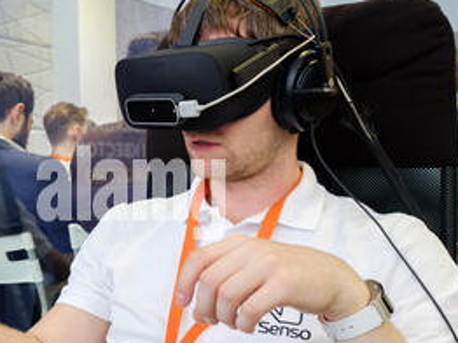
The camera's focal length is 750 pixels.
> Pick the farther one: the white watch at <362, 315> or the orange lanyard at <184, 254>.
orange lanyard
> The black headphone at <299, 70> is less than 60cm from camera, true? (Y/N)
N
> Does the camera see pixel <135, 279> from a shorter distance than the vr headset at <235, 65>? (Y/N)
N
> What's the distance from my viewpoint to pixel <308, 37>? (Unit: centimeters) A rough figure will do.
83
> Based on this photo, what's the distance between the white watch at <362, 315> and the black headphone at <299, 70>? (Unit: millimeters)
296
